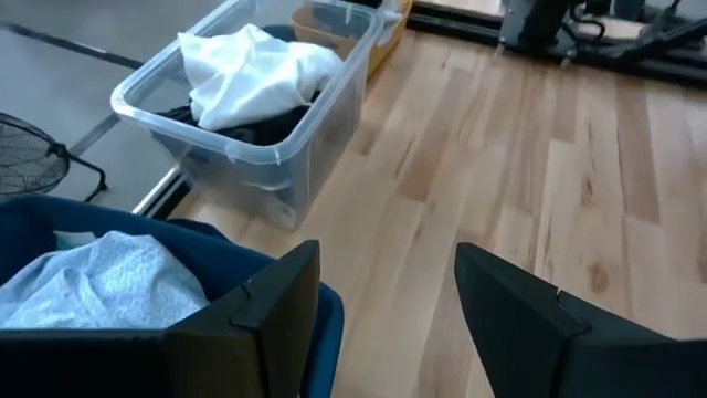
Between the white cloth @ [254, 72] and pixel [201, 206], the distance is 18 centimetres.
Between pixel [674, 271] and pixel [137, 95], the distance is 58 centimetres.
Between pixel [274, 272] and pixel [46, 76], the distance is 265 centimetres.
Between pixel [270, 97] and pixel [40, 206], the distance is 20 centimetres.
Of the white cloth @ [254, 72] and pixel [274, 272], nearest the camera position is pixel [274, 272].
Looking at pixel [270, 97] and pixel [201, 206], the one further back is pixel [201, 206].
Along the camera's viewing axis, pixel [40, 206] is 28 centimetres out.
